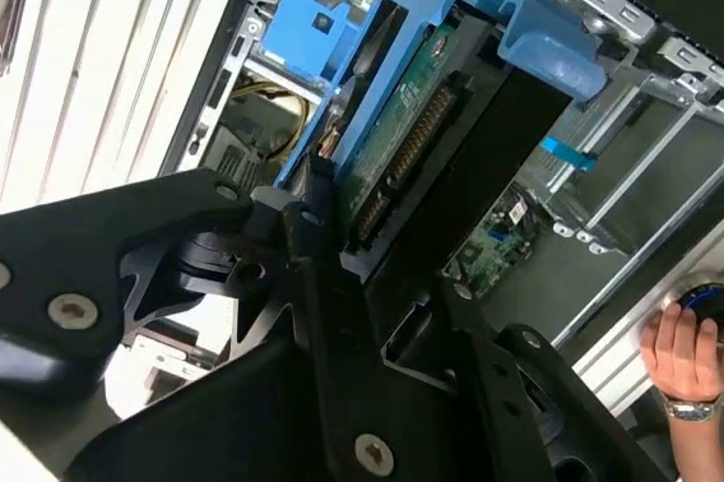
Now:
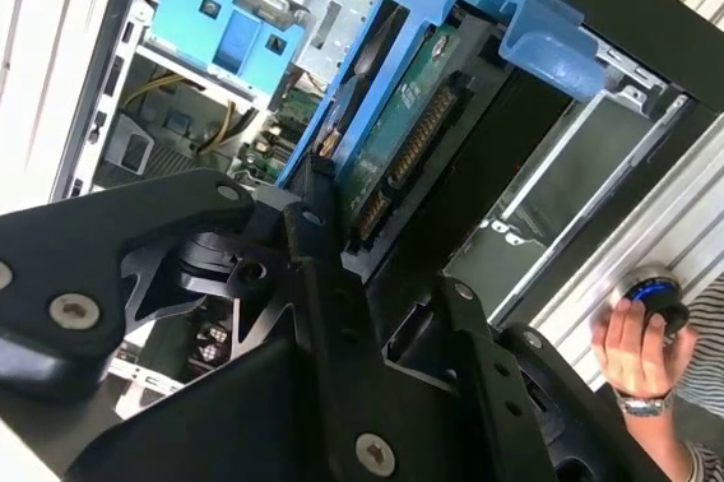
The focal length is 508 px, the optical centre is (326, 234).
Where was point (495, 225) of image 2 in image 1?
[580, 235]
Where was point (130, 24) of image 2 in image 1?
[241, 38]
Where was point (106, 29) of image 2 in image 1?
[218, 43]
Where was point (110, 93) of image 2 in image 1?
[214, 106]
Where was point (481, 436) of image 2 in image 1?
on the gripper
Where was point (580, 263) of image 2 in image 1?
[664, 272]
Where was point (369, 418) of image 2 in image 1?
on the gripper
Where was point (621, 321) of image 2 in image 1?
[672, 326]
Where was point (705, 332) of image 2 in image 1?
out of view
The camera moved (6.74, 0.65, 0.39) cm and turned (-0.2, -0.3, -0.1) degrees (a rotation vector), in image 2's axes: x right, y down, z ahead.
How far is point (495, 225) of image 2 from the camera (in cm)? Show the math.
Same point in image 1: (580, 235)
Lens distortion: small
Corrected for the turn = (580, 235) rotated by (0.2, 0.3, 0.1) degrees = (583, 234)
Shift in x = 583 - 495 = 88 px
Pixels from centre = 583 - 326 = 257 px
Depth = (focal length · move right - pixels from centre · move ahead) / shift = (508 · 6.74 - 257 · 0.39) / 88 = (3423.92 - 100.23) / 88 = 3323.69 / 88 = 37.8 cm
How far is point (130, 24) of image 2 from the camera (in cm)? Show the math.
Same point in image 1: (241, 38)
Lens distortion: small
Corrected for the turn = (241, 38) rotated by (0.2, 0.3, 0.1) degrees = (244, 36)
Shift in x = 244 - 130 = 114 px
Pixels from centre = 244 - 326 = -82 px
Depth = (focal length · move right - pixels from centre · move ahead) / shift = (508 · 6.74 - (-82) · 0.39) / 114 = (3423.92 - (-31.98)) / 114 = 3455.9 / 114 = 30.3 cm
